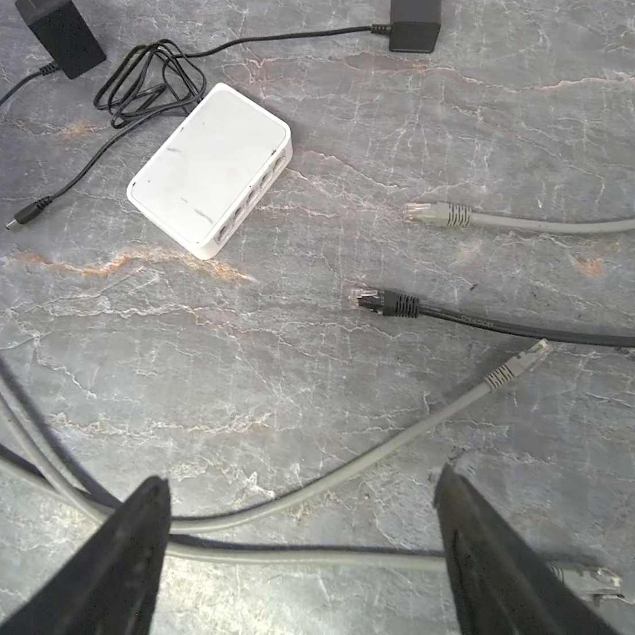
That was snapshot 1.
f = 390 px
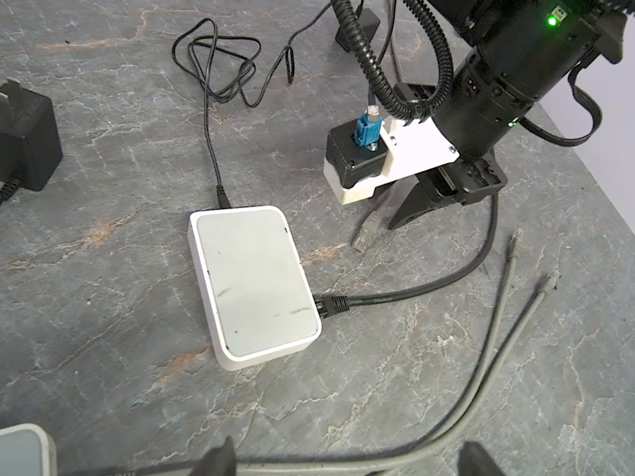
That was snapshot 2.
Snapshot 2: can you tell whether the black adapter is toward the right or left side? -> Left
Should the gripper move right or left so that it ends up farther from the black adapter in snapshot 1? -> Right
